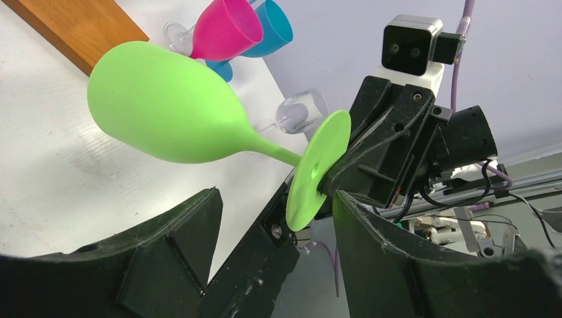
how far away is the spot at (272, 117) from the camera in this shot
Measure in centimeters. 72.1 centimeters.
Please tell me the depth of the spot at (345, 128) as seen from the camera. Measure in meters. 0.177 meters.
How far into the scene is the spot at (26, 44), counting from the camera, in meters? 0.326 meters.
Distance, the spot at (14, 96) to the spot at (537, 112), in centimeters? 101.4 centimeters.
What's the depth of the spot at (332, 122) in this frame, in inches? 6.1 inches.
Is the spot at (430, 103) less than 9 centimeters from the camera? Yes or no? No.
